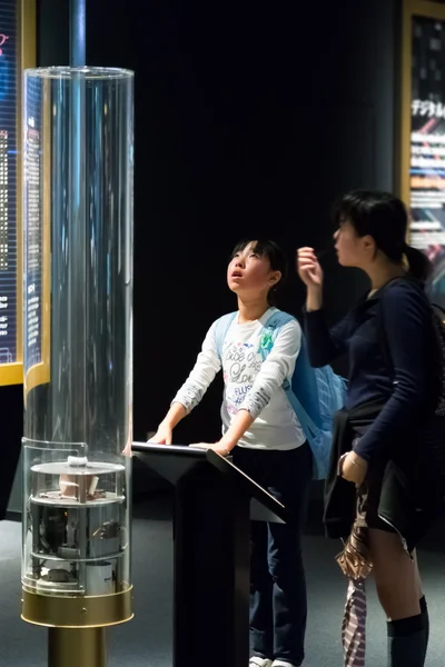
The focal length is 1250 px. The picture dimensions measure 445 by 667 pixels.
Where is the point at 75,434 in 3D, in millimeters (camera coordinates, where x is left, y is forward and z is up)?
(280, 2369, -192)

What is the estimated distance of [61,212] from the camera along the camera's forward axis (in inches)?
92.6

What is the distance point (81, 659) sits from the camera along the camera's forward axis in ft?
7.92

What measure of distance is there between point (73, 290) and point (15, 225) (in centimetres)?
347

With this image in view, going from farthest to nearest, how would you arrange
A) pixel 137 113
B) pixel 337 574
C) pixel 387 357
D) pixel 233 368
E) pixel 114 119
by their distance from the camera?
pixel 137 113 > pixel 337 574 > pixel 233 368 > pixel 387 357 > pixel 114 119

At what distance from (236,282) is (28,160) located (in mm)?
1228

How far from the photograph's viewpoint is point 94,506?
2346 mm

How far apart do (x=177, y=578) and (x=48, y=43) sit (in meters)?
3.73

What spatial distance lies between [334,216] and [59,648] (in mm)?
1349

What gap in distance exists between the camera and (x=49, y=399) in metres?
2.38

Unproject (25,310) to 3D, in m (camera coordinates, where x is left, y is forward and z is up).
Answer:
(0.39, 2.44, 0.04)

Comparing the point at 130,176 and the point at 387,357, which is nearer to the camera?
the point at 130,176

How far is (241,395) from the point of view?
3.49 m

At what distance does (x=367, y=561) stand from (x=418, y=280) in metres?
0.70

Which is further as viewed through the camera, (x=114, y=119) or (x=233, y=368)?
(x=233, y=368)

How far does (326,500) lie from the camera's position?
3.15 meters

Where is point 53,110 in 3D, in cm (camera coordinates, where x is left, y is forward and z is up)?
(32, 236, 42)

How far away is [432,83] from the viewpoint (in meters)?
6.77

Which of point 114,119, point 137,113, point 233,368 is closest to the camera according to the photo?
point 114,119

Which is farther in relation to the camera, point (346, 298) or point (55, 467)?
point (346, 298)

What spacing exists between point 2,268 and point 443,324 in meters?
3.11

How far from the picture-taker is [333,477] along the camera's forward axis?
10.3 ft

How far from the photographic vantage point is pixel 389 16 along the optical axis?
6523 mm
